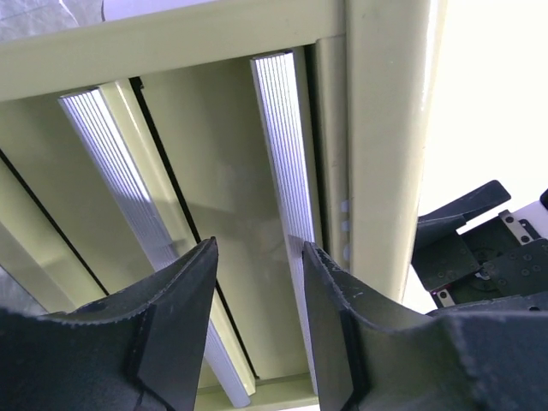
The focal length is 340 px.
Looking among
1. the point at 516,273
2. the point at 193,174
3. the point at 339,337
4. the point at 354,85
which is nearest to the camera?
the point at 339,337

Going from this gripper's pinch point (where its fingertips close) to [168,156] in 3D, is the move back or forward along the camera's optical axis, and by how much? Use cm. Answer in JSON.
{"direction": "back", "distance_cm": 2.0}

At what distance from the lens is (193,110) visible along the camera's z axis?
119 millimetres

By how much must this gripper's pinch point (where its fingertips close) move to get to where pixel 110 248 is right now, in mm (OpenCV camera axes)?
(-71, 2, 8)

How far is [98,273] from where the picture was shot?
16.8cm

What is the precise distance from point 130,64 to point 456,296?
31.3 cm

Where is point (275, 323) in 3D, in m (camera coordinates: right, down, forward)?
(0.001, 0.069, 0.200)

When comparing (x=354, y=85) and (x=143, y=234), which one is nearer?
(x=354, y=85)

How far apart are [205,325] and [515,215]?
0.298m

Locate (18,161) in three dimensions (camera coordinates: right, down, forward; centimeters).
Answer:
(-10.1, -1.8, 13.1)

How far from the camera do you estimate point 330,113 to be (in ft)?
0.363

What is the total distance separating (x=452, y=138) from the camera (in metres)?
0.710

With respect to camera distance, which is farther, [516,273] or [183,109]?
[516,273]

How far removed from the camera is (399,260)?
15.5cm

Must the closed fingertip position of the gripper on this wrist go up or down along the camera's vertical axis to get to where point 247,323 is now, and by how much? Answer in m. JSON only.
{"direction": "down", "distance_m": 0.051}

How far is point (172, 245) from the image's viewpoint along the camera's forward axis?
0.465 feet

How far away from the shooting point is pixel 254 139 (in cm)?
12.6

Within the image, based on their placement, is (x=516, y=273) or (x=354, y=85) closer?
(x=354, y=85)

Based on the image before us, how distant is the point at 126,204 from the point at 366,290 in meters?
0.092

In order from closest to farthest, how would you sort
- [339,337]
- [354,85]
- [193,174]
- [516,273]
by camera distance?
1. [339,337]
2. [354,85]
3. [193,174]
4. [516,273]

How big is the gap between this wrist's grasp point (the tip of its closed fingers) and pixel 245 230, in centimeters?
1.1

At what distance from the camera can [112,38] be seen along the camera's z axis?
94 mm

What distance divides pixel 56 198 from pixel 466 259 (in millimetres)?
307

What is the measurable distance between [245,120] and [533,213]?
29.5 cm

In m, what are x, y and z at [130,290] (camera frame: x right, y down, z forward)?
(-0.037, 0.022, 0.088)

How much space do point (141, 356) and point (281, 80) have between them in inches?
3.23

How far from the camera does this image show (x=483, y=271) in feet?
0.935
